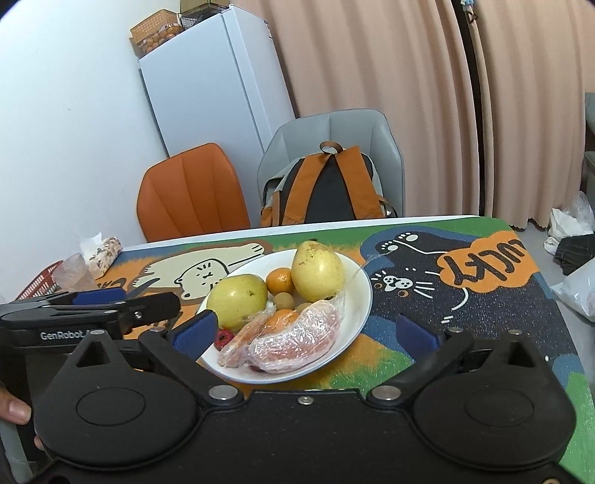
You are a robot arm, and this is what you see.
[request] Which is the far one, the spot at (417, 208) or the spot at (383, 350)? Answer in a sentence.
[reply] The spot at (417, 208) sits farther back.
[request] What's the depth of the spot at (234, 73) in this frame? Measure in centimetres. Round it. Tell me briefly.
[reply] Approximately 92 cm.
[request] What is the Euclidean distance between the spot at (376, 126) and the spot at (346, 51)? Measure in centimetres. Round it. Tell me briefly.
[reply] Close to 78 cm.
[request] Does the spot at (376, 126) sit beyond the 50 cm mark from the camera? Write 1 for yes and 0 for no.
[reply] 1
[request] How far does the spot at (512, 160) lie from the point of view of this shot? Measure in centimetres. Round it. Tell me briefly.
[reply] 118 cm or so.
